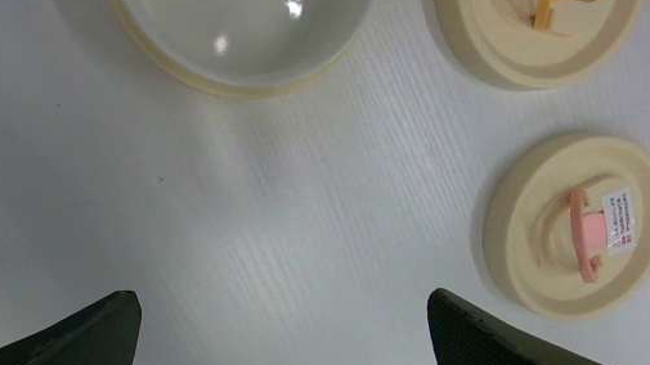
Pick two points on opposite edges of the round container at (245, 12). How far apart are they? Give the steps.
Physical span ~ 10.1 cm
Edge pixels: (119, 12), (366, 12)
Span in the image = 366 - 119 = 247 px
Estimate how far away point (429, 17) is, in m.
0.265
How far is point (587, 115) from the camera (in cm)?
29.9
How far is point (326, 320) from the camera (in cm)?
29.5
